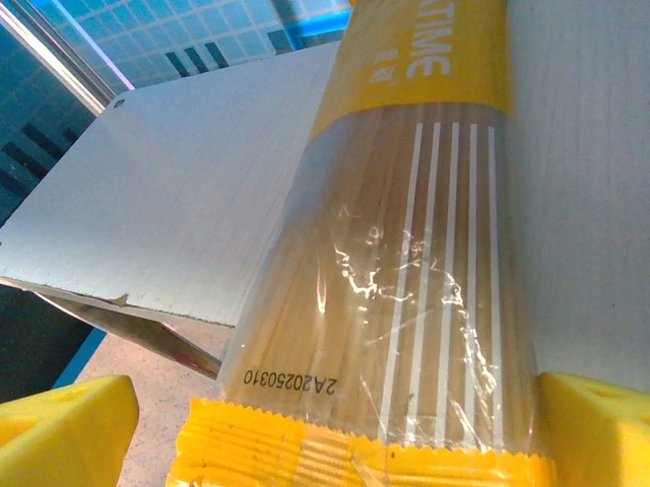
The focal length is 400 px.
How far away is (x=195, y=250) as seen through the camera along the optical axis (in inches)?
7.47

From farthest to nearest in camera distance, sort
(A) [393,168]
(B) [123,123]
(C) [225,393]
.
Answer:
(B) [123,123]
(A) [393,168]
(C) [225,393]

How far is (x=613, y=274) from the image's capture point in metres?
0.107

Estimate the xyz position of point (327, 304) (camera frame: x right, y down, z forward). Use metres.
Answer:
(0.000, 0.016, 0.108)

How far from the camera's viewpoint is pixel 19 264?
257 millimetres

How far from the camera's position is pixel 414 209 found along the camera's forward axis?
0.118 metres

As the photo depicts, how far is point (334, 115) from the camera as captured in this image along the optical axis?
0.158 m

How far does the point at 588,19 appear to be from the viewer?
0.169m

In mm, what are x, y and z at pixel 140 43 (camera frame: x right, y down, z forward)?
(-271, -298, 573)

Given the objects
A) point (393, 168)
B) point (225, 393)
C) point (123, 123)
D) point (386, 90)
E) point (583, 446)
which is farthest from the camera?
point (123, 123)

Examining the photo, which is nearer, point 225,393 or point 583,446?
point 583,446

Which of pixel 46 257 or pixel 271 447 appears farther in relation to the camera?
pixel 46 257

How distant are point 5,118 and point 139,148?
51.0 centimetres

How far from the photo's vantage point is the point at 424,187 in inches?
4.79

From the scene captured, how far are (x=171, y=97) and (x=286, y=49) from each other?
0.212 meters

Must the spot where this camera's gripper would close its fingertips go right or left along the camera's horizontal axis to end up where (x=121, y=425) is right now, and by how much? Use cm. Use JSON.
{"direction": "left", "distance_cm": 4.7}

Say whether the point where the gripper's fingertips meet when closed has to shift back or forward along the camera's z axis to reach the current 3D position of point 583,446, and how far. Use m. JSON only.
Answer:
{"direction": "back", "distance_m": 0.017}

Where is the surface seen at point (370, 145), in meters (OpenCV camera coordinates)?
(0.015, -0.036, 0.138)

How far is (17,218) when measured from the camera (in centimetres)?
30.2

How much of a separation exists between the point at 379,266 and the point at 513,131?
0.082 metres

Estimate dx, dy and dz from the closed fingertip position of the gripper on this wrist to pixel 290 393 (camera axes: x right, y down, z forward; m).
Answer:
(-0.010, 0.001, 0.004)

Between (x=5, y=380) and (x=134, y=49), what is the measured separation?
0.592 meters

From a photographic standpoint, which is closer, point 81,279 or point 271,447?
point 271,447

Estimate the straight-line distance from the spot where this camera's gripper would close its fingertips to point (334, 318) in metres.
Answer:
0.020

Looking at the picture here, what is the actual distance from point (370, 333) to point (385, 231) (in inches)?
1.22

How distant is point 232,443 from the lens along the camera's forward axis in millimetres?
95

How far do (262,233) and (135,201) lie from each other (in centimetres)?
11.2
